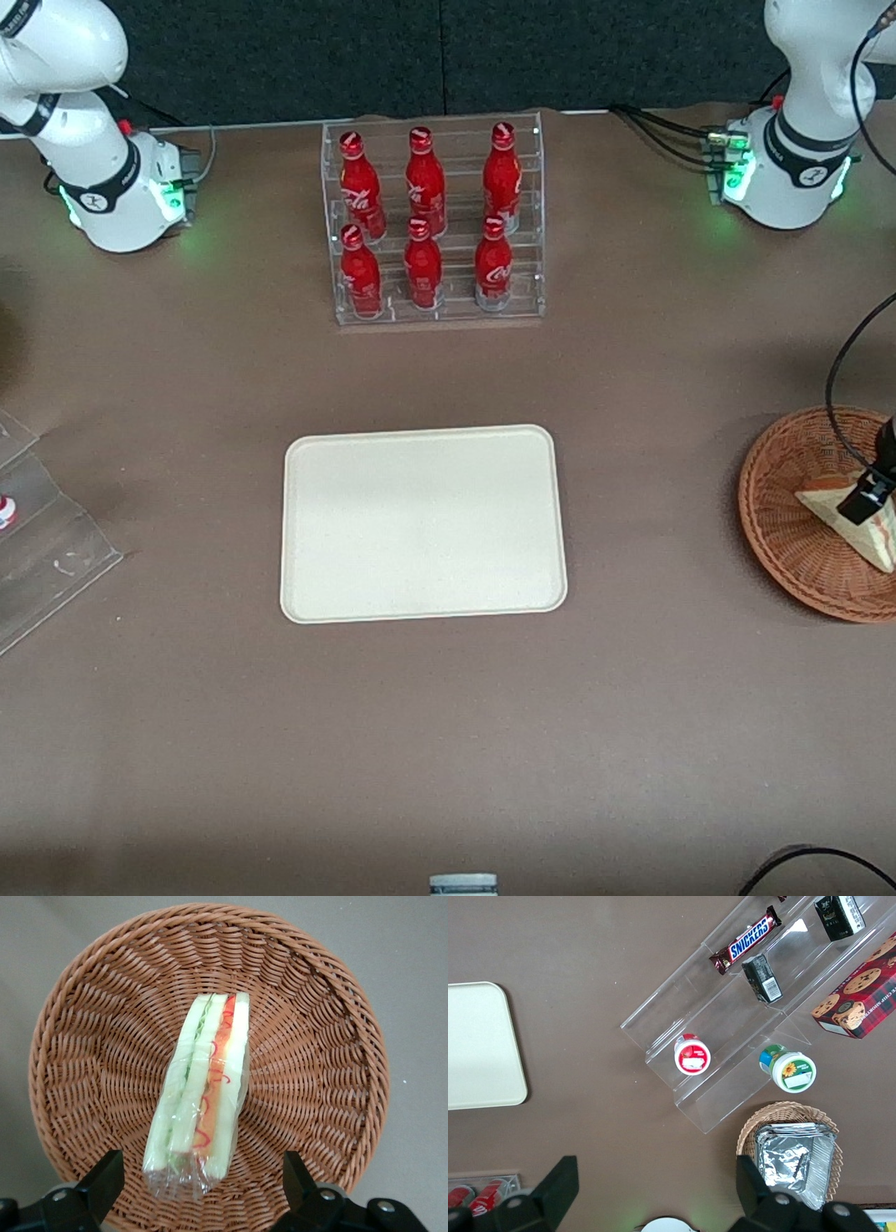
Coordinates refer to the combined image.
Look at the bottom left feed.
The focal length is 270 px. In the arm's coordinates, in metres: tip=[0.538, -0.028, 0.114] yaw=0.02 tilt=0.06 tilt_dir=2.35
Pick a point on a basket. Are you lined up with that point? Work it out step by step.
Basket: at (84, 1036)
Going straight down, the gripper lands at: (205, 1154)
Gap right in the picture ≈ -0.118 m
Gap up in the picture ≈ 0.072 m
Picture right, in the arm's axes = (cos(yaw), sin(yaw)) = (cos(0.02), sin(0.02)) = (1.000, 0.020)
Picture up, in the arm's axes = (-sin(yaw), cos(yaw)) = (-0.020, 1.000)
Move = gap right · picture right + gap up · picture up = -0.118 · (1.000, 0.020) + 0.072 · (-0.020, 1.000) = (-0.119, 0.070) m
New position = tip + move = (0.538, -0.028) + (-0.119, 0.070) = (0.419, 0.042) m
Distance to move = √((-0.119)² + 0.070²) = 0.138 m
Lined up (within 0.02 m)? 0.138 ≥ 0.02, so no
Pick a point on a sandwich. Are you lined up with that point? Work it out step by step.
Sandwich: at (204, 1099)
Going straight down, the gripper lands at: (205, 1154)
Gap right in the picture ≈ 0.000 m
Gap up in the picture ≈ 0.033 m
Picture right, in the arm's axes = (cos(yaw), sin(yaw)) = (cos(0.02), sin(0.02)) = (1.000, 0.020)
Picture up, in the arm's axes = (-sin(yaw), cos(yaw)) = (-0.020, 1.000)
Move = gap right · picture right + gap up · picture up = 0.000 · (1.000, 0.020) + 0.033 · (-0.020, 1.000) = (-0.001, 0.033) m
New position = tip + move = (0.538, -0.028) + (-0.001, 0.033) = (0.537, 0.005) m
Distance to move = √((-0.001)² + 0.033²) = 0.033 m
Lined up (within 0.02 m)? 0.033 ≥ 0.02, so no
